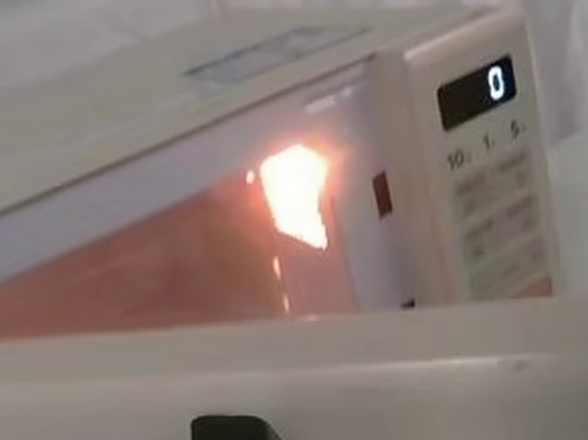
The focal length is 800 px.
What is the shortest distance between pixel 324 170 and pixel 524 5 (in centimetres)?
61.2

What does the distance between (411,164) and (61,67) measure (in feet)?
1.15

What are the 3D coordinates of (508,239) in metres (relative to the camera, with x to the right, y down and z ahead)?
(0.111, 0.009, 0.444)

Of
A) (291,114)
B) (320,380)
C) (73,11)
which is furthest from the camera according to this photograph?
(73,11)

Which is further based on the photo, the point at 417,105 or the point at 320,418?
the point at 417,105

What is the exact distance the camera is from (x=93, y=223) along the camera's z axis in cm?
32.4

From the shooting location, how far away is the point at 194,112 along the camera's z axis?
372 mm

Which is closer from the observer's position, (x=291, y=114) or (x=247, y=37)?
(x=291, y=114)

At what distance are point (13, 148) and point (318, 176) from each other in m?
0.15

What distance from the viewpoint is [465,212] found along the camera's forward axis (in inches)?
16.64

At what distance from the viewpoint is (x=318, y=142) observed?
38.1 centimetres

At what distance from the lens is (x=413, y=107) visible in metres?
0.39

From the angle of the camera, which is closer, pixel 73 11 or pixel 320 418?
pixel 320 418

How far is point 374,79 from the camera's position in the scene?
393 mm

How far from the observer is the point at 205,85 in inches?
16.39

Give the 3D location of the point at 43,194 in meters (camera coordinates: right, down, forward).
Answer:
(-0.100, -0.010, 0.312)

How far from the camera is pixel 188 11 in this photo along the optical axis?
0.69 m

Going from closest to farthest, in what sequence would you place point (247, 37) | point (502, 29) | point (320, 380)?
point (320, 380) → point (502, 29) → point (247, 37)

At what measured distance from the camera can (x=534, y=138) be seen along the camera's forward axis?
439mm

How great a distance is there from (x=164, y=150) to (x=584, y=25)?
2.521 feet

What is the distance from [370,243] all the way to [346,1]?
0.43m

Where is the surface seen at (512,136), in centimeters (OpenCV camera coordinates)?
(11.1, -4.4, 42.9)
